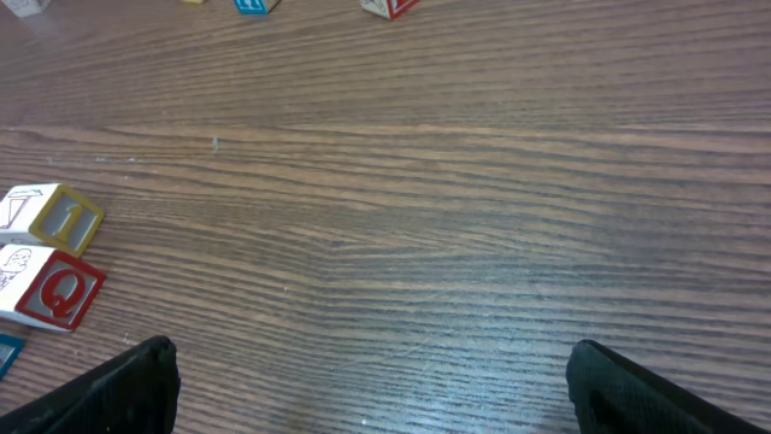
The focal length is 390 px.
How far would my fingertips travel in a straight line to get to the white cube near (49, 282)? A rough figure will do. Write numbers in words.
Sixteen centimetres.
